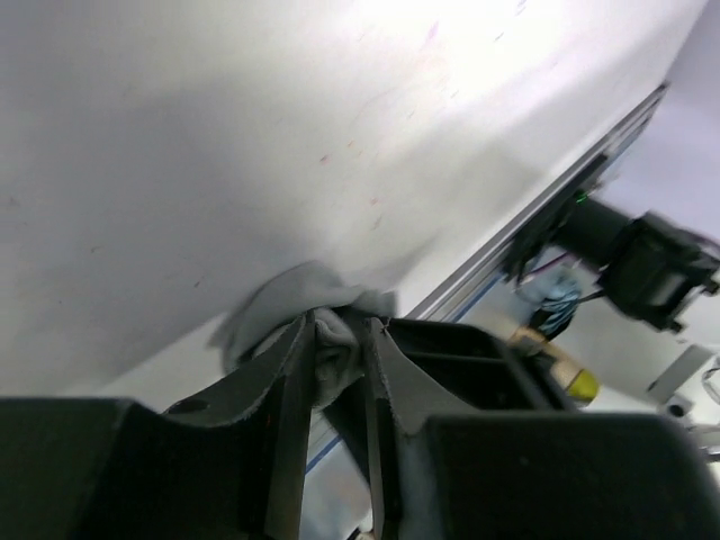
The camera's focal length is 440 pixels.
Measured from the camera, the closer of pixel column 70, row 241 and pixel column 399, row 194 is pixel column 70, row 241.
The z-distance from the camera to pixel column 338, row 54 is 12.1 centimetres.
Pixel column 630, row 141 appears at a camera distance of 60.1 centimetres.
